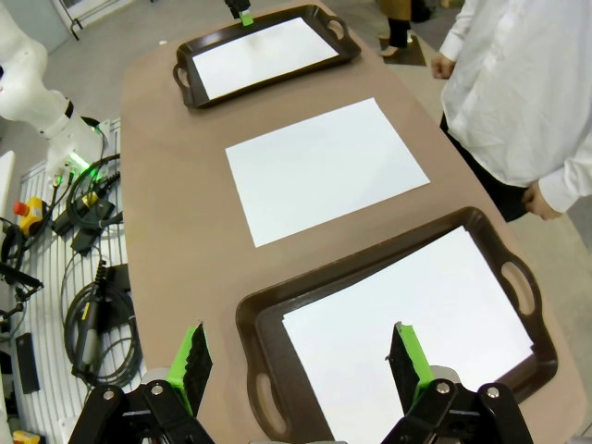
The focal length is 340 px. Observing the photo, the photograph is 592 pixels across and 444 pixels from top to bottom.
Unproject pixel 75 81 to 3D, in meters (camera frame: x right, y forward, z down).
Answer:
(-2.059, 2.384, -1.382)

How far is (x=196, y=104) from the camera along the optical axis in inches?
24.46

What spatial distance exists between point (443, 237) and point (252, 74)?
0.516m

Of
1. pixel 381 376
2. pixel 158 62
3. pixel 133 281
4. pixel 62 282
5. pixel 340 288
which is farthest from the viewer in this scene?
pixel 158 62

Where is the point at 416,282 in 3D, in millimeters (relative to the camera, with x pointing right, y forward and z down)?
(164, 437, 71)

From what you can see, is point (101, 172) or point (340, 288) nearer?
point (340, 288)

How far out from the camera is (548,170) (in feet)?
1.675

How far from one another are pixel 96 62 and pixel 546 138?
11.101 feet

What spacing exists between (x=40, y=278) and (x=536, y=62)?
1192mm

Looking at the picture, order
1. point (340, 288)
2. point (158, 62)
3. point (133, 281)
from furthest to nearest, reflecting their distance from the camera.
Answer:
point (158, 62)
point (133, 281)
point (340, 288)

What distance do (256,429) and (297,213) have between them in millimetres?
322

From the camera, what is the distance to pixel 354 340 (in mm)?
416

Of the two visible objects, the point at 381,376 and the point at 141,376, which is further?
the point at 141,376

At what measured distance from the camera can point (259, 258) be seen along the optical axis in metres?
0.490

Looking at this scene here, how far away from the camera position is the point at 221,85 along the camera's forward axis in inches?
26.39

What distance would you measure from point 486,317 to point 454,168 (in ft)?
0.826

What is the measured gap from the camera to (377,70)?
0.639 m

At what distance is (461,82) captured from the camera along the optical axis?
59.6 cm

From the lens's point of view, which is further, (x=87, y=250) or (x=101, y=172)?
(x=101, y=172)

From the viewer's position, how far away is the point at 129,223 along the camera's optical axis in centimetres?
54.8

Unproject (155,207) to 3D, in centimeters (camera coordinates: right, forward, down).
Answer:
(-25.1, 55.6, -4.2)

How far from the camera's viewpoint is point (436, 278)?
436mm

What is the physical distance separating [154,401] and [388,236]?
0.432m
